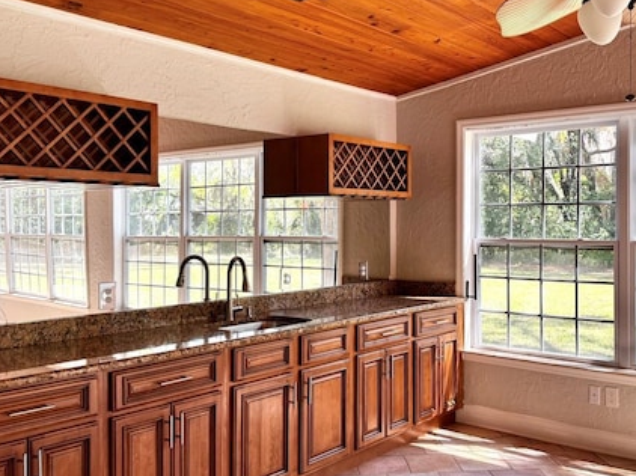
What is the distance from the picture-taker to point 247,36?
362 cm

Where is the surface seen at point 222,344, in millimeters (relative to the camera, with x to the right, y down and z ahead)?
(-440, 495, 3114)

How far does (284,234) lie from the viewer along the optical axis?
4586mm

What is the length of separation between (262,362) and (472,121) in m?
2.34

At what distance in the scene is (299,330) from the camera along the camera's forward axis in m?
3.50

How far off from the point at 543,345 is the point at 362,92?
87.5 inches

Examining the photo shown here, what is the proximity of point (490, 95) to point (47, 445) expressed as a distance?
11.3ft

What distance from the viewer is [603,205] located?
405cm

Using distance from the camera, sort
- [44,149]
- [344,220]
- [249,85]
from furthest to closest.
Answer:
[344,220]
[249,85]
[44,149]

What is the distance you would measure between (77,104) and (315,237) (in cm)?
209

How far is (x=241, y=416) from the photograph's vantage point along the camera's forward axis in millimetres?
3226

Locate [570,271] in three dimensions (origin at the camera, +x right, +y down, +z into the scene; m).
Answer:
(1.68, 0.23, 4.19)

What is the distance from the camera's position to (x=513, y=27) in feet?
7.62

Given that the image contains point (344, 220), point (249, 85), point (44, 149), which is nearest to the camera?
point (44, 149)

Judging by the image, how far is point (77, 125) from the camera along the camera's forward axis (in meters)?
2.98

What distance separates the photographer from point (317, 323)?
11.8 ft

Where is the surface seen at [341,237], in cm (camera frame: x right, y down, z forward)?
(18, -1, 480)

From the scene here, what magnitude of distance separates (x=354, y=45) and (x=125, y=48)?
131 centimetres

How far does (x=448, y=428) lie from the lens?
459cm

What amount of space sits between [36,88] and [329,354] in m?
1.96

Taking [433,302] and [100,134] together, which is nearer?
[100,134]

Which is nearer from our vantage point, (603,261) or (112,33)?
(112,33)
